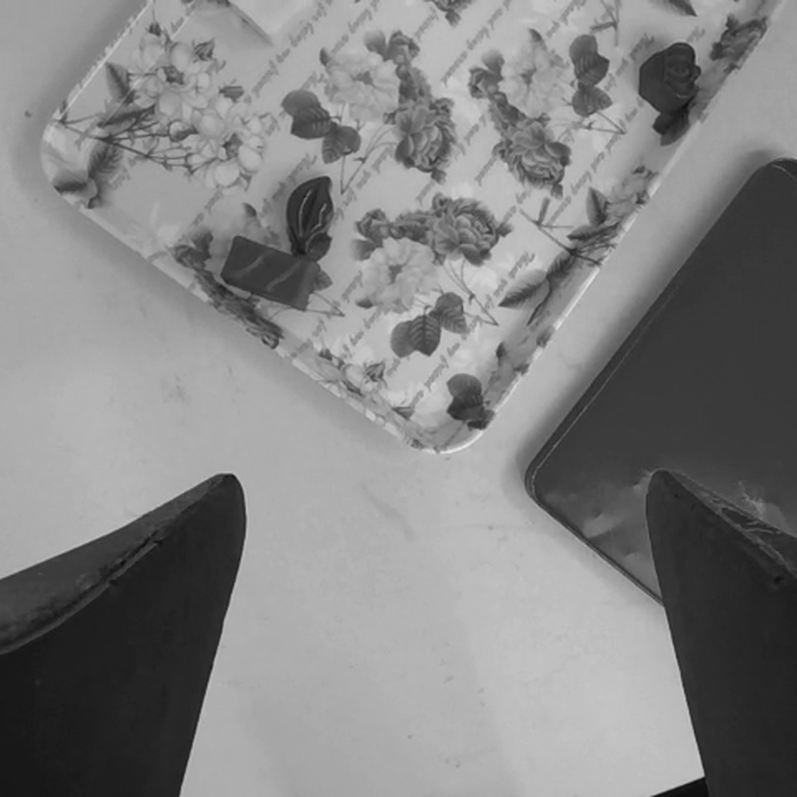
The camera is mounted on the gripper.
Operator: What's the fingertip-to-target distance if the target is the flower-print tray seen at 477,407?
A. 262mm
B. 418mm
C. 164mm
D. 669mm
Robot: C
